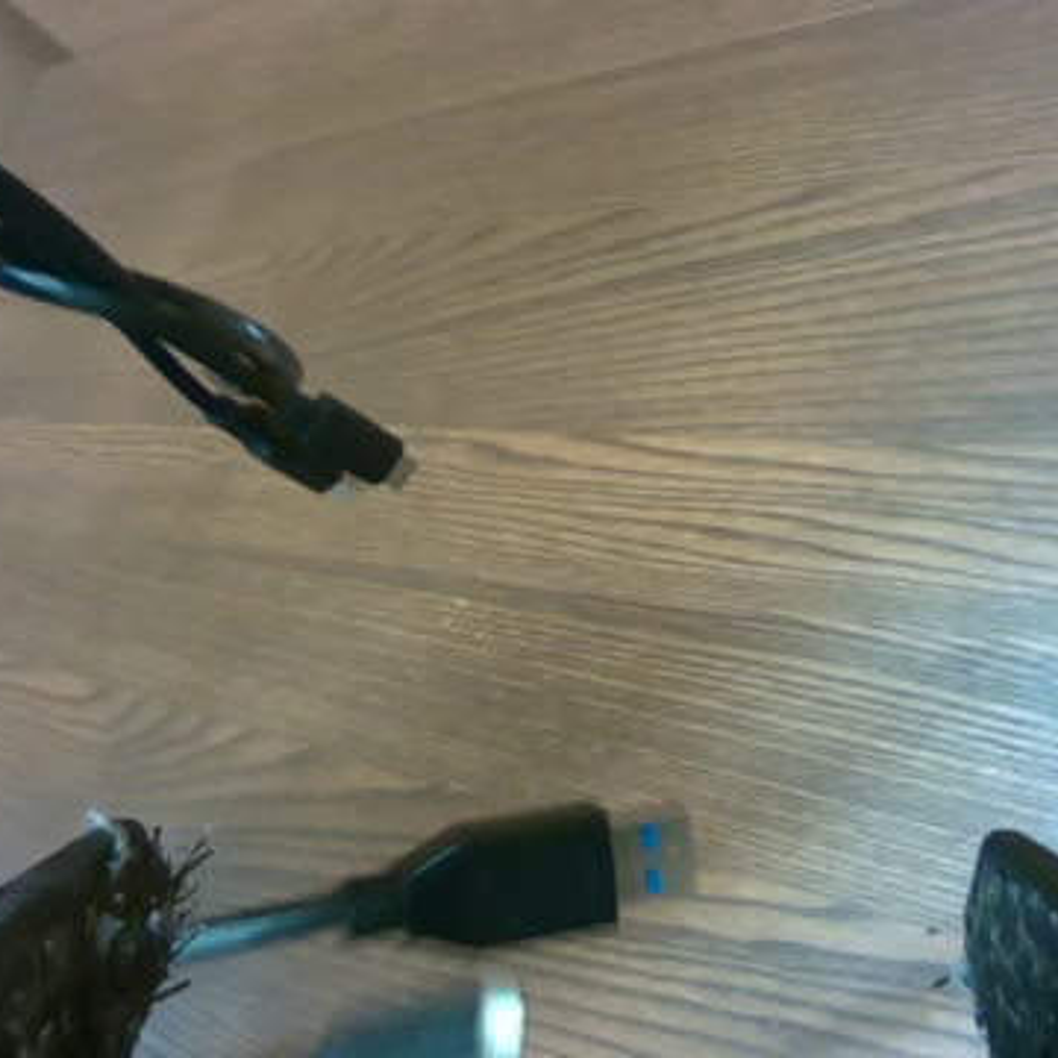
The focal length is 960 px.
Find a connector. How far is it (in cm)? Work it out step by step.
Location: (527, 877)
Edge pixels: (507, 818), (530, 940)
Apparent span = sqrt((530 - 507)^2 + (940 - 818)^2) = 124 px
Actual span: about 4.5 cm
Depth = focal length * actual span / apparent span = 960 * 4.5 / 124 = 34.8 cm
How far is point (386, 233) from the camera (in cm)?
55.2
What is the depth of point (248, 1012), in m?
0.410
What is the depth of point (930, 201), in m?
0.381
